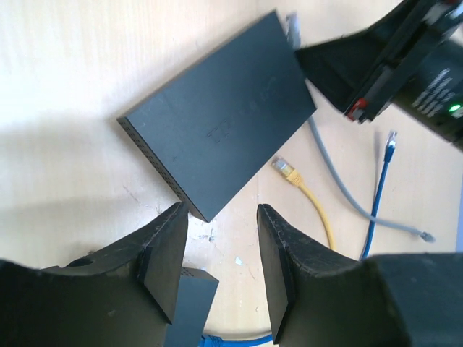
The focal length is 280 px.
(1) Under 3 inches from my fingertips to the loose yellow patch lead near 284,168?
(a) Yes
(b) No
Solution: (b) No
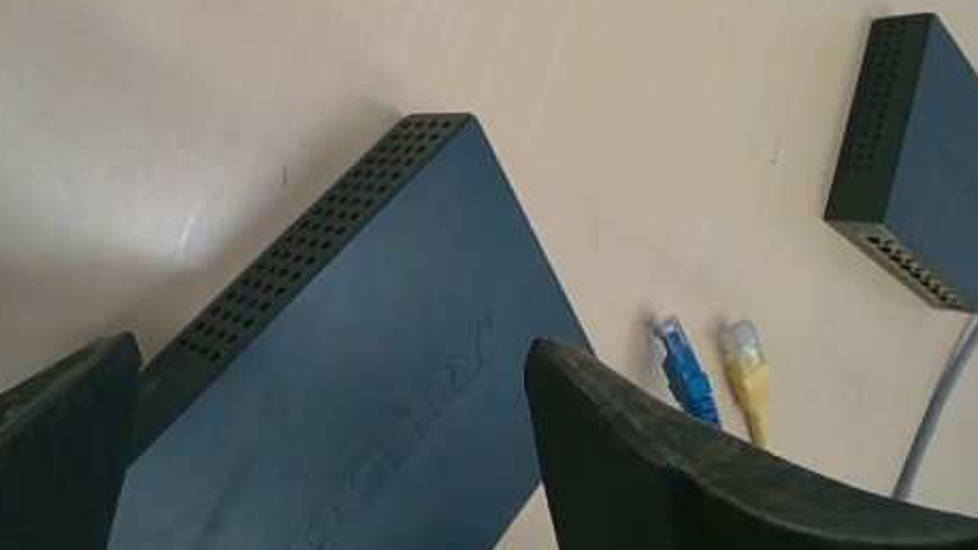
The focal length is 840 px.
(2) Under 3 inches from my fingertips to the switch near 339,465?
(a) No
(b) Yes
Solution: (b) Yes
